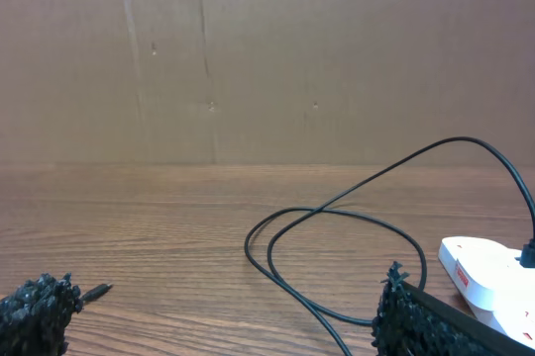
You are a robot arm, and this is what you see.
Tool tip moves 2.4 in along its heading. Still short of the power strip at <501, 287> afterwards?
Yep.
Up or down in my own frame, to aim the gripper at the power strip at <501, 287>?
Down.
